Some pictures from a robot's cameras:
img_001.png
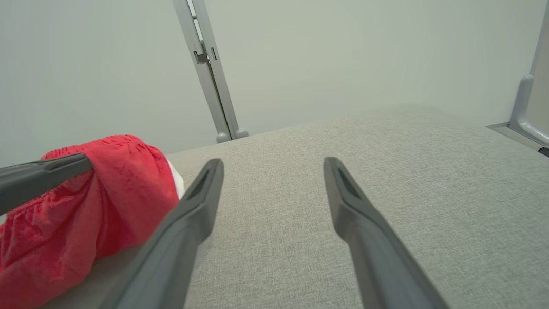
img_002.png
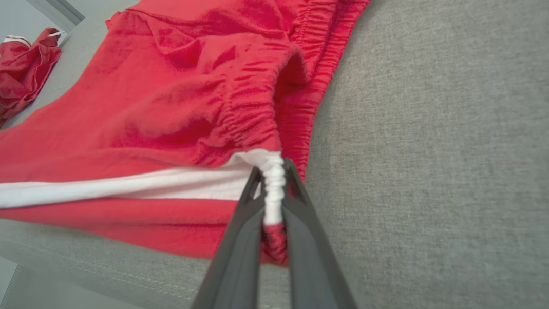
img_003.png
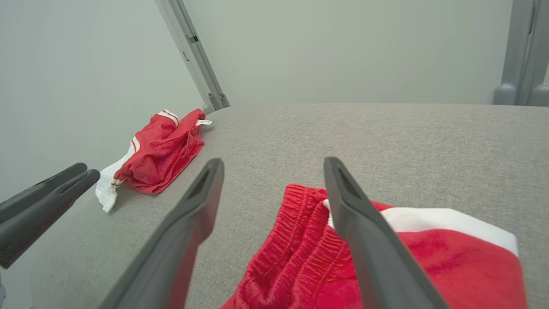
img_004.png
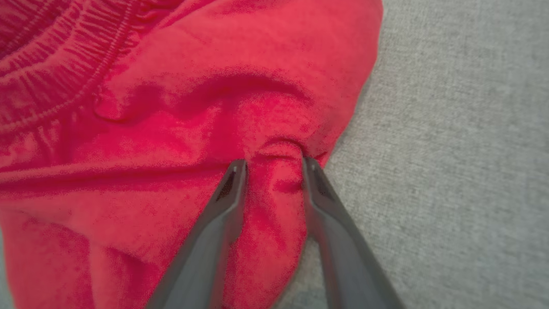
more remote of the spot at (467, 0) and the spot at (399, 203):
The spot at (467, 0)
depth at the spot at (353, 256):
6.7 centimeters
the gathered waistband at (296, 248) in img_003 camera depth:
17.3 centimeters
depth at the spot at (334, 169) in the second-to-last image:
9.9 centimeters
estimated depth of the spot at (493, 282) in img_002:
9.7 centimeters
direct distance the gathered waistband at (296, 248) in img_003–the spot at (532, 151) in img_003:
24.2 centimeters
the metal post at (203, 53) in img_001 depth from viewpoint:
70.5 centimeters
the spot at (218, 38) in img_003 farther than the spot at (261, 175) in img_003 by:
61.8 centimeters
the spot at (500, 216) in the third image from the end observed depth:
9.9 centimeters
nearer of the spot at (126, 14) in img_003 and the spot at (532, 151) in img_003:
The spot at (532, 151) in img_003
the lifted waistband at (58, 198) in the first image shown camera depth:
17.7 centimeters
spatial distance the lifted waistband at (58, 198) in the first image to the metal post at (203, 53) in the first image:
61.8 centimeters
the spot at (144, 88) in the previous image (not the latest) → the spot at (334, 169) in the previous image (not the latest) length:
87.7 centimeters
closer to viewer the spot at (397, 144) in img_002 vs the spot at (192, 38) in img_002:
The spot at (397, 144) in img_002
